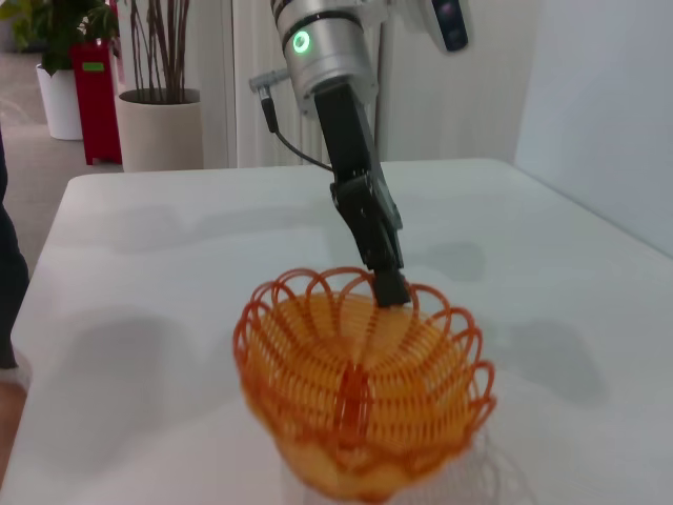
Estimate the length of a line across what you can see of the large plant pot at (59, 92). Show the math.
Physical span ≈ 35.1 cm
Edges: (55, 72), (65, 139)
Span in pixels = √((65 − 55)² + (139 − 72)²) = 68 px
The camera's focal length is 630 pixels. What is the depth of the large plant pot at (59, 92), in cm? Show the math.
Depth = focal length × physical span / span in pixels = 630 × 35.1 / 68 = 325.2 cm
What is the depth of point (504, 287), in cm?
55.7
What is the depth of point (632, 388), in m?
0.426
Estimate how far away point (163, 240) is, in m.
0.629
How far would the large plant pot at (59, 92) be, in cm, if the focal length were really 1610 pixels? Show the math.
Depth = focal length × physical span / span in pixels = 1610 × 35.1 / 68 = 831.0 cm
